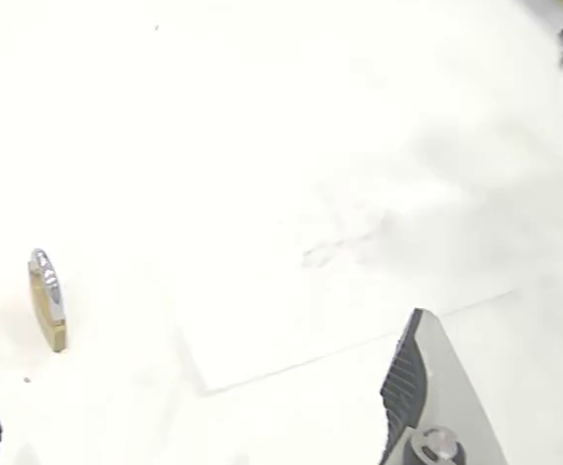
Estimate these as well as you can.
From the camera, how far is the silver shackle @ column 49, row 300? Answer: The camera is 9.1 inches from the silver shackle @ column 49, row 300.
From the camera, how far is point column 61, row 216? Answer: The camera is 11.5 inches from point column 61, row 216.
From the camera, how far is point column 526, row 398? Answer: The camera is 14.7 inches from point column 526, row 398.
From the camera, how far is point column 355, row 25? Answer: The camera is 21.6 inches from point column 355, row 25.
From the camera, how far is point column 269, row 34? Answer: The camera is 19.0 inches from point column 269, row 34.
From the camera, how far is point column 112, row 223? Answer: The camera is 12.0 inches from point column 112, row 223.
